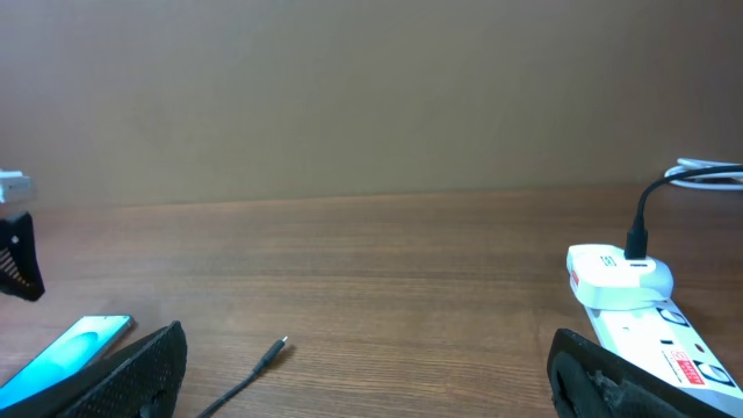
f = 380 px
Query: From the camera's view, to catch the white adapter seen at x=618, y=283 before it topples sideways into the phone seen at x=94, y=332, put the support on its right or left side?
Result: left
Query: Reading this photo right to left, which comes first, the white adapter seen at x=618, y=283 or the phone seen at x=94, y=332?
Result: the white adapter
